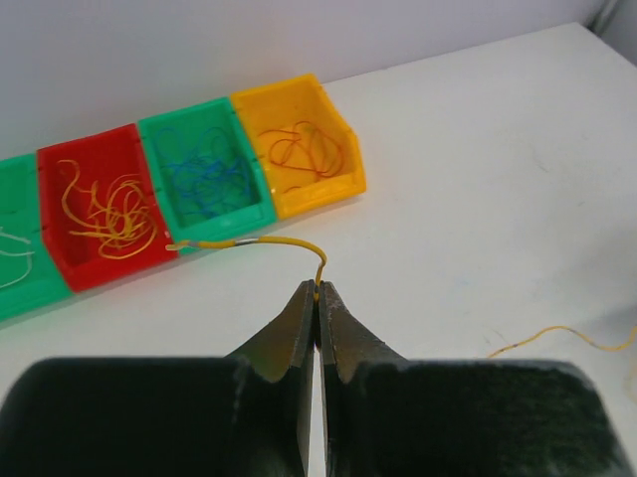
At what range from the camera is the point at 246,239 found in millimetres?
487

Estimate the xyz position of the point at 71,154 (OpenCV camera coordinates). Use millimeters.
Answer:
(-304, -110, 470)

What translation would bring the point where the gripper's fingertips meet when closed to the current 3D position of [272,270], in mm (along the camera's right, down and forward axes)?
(-56, 14, 318)

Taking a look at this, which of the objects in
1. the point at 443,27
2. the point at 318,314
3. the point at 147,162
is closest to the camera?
the point at 318,314

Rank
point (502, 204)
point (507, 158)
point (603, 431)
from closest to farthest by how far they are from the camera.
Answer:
1. point (603, 431)
2. point (502, 204)
3. point (507, 158)

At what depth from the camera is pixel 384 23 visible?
1.948ft

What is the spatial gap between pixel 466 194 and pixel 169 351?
41.5 cm

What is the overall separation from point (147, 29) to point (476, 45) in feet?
1.795

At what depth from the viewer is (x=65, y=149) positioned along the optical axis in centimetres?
46.5

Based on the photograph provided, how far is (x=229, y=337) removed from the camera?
0.426 meters

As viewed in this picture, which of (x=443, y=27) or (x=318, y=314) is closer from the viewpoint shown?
(x=318, y=314)

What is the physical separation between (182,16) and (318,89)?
18.9cm

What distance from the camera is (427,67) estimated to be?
2.178 ft

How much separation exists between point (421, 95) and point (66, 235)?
538mm

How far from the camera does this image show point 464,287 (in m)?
0.453

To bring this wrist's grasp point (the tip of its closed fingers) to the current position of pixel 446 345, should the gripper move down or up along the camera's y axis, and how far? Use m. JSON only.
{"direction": "down", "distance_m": 0.091}

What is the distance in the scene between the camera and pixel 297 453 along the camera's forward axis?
0.068 meters

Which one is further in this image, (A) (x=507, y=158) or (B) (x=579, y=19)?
(B) (x=579, y=19)

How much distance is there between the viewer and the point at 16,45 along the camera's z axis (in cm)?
44.1

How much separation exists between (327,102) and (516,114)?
310mm

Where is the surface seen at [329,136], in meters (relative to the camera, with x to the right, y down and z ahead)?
(0.012, -0.145, 0.523)

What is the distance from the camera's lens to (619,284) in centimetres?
45.1

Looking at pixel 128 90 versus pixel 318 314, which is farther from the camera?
pixel 128 90

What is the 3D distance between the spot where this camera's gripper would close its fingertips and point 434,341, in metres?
0.311

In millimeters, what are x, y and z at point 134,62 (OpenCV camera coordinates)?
(-242, -238, 503)

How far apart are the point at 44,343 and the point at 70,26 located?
0.361 metres

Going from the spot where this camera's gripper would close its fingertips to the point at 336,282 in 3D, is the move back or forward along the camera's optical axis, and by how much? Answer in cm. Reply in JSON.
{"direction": "forward", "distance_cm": 30.9}
